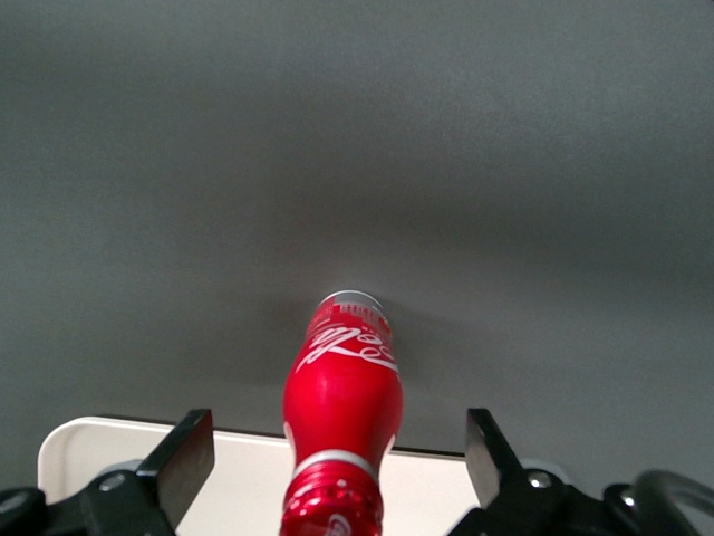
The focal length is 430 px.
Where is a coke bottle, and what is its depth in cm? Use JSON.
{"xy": [341, 391], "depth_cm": 15.0}
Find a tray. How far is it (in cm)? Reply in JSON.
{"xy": [247, 474], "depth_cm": 29.7}
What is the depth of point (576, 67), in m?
0.254
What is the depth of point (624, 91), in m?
0.257
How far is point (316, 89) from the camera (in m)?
0.253
